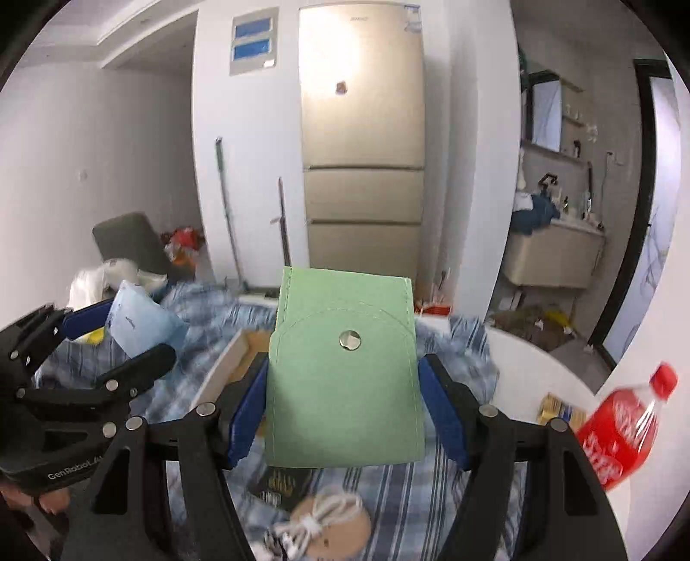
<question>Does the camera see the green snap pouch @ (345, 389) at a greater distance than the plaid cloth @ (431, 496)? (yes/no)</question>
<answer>No</answer>
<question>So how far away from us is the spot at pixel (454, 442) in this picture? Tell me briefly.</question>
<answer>Close to 2.7 inches.</answer>
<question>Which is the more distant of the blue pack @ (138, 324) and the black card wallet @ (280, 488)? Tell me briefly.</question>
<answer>The black card wallet.</answer>
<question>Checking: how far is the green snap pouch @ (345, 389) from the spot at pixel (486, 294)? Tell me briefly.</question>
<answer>58.8 inches</answer>
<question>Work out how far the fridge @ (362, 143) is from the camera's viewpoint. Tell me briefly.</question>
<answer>38.8 inches, roughly.</answer>
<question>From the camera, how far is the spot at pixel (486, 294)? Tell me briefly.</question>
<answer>Somewhere near 53.7 inches.</answer>
